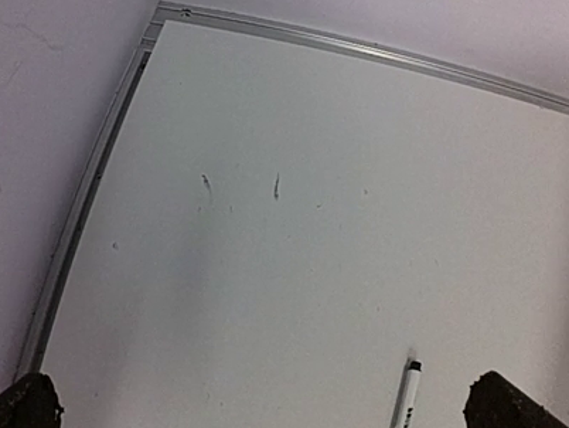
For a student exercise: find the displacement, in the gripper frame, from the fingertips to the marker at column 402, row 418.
10.5cm to the right, 23.6cm down, 14.8cm forward

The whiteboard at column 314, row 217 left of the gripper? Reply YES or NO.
NO

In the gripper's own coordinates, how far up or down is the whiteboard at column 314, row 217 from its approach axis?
14.0cm down

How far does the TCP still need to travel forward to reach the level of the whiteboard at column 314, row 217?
29.5cm

